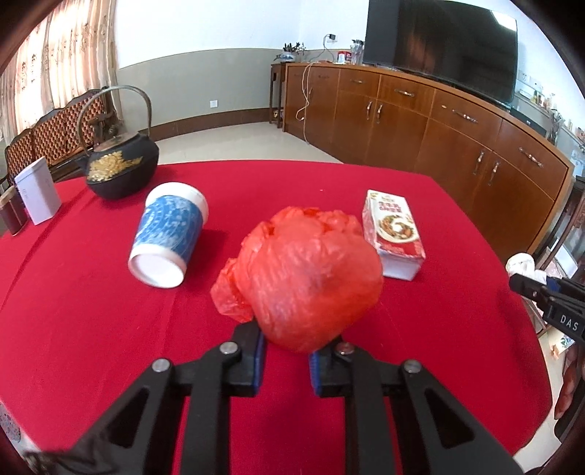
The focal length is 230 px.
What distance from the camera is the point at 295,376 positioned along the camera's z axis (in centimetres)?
13.9

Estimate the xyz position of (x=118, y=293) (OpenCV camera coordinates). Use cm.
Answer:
(-16.7, 4.3, 17.4)

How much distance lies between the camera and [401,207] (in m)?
0.234

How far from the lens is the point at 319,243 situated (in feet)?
0.258

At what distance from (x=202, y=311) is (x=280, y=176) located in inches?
9.85

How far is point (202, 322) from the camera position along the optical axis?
165 millimetres

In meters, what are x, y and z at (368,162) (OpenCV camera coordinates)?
(0.541, -0.578, 1.320)

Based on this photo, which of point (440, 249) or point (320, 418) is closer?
point (320, 418)

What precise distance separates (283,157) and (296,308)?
5.438 ft

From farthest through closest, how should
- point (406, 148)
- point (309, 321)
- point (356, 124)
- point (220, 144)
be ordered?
point (220, 144) → point (356, 124) → point (406, 148) → point (309, 321)

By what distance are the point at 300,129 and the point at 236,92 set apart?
3.162ft

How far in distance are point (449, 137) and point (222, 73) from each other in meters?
2.236

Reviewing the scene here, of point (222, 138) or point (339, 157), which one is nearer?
point (339, 157)

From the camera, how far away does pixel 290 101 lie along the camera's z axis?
1773 millimetres

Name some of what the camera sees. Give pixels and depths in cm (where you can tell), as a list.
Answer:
- crumpled red plastic bag (303,270): 7.7 cm
- black cast-iron teapot (120,168): 25.3 cm
- red tablecloth (91,329)
- small white box (36,193)
- TV (439,47)

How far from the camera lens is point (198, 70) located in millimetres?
1629

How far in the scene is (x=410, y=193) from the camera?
0.339 meters

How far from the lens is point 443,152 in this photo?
82.7cm
